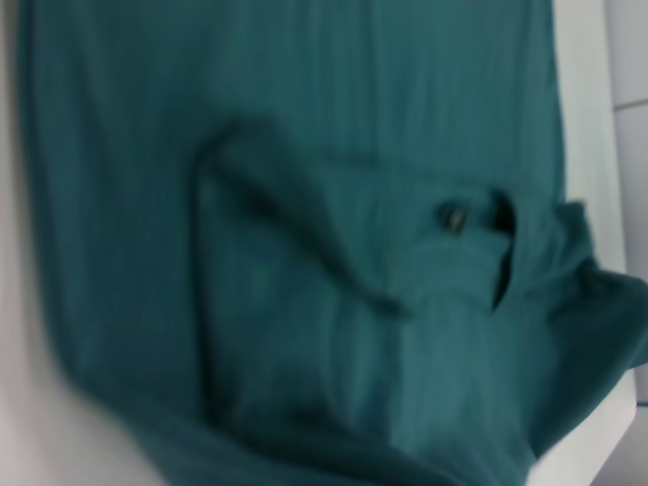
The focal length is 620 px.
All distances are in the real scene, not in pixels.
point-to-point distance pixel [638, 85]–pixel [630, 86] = 10 mm
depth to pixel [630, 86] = 830 mm
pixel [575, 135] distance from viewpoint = 666 mm
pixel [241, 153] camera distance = 243 mm
